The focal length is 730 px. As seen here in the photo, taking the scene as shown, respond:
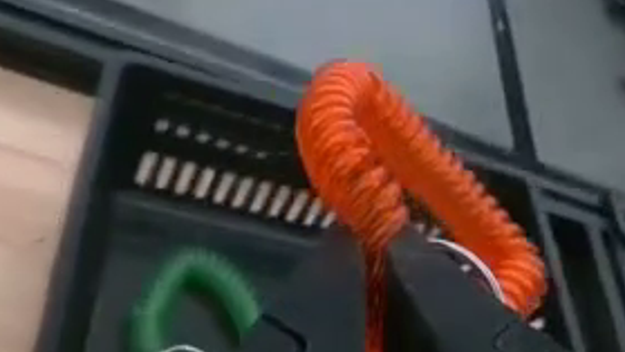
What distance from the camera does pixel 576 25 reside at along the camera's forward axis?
2.373m

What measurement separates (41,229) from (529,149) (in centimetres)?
172.3

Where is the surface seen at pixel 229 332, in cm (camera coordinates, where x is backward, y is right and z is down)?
(-23.8, -2.7, 5.0)

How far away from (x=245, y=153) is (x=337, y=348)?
178 mm

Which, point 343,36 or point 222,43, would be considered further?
point 343,36

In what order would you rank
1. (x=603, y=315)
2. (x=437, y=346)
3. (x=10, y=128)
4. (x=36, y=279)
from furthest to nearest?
(x=603, y=315)
(x=10, y=128)
(x=36, y=279)
(x=437, y=346)

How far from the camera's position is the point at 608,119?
2.092m

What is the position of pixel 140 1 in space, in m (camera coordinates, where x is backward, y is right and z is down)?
(-1.558, -0.376, -0.381)

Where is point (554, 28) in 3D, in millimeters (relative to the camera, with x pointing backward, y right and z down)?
(-2301, 772, -474)

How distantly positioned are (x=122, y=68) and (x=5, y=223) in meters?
0.064

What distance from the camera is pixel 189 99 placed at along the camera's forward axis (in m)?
0.228

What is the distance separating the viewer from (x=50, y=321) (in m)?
0.164

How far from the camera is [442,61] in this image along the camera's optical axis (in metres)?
1.916

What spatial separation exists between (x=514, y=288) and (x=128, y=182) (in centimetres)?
16.1

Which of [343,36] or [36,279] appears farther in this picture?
[343,36]

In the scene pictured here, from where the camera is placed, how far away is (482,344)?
0.072 m

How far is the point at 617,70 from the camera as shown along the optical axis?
7.535 feet

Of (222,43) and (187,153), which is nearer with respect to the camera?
(187,153)

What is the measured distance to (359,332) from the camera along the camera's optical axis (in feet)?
0.243

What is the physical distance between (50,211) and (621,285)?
23.0 centimetres

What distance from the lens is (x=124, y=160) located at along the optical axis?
9.38 inches

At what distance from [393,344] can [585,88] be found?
2232 millimetres

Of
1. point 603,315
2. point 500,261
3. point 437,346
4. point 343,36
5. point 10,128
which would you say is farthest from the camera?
point 343,36
